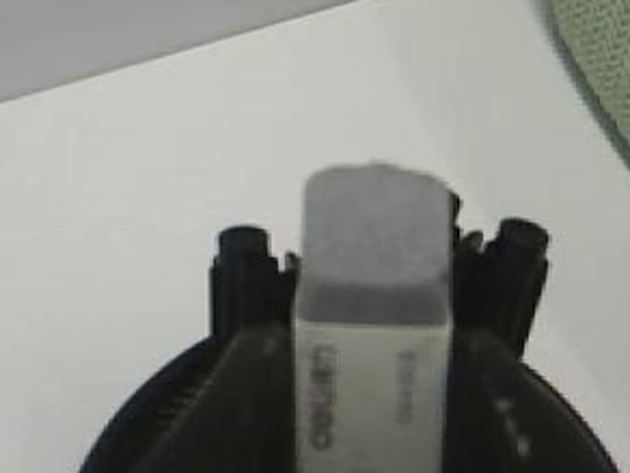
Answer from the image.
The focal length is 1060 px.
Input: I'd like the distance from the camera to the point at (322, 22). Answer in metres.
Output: Approximately 0.439m
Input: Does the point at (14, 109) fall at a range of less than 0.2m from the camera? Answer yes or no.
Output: No
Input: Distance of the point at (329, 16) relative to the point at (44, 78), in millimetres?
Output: Approximately 119mm
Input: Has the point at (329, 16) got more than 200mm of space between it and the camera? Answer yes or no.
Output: Yes
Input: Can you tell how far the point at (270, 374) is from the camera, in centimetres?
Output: Approximately 10.6cm
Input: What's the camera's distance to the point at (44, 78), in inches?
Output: Approximately 16.5in
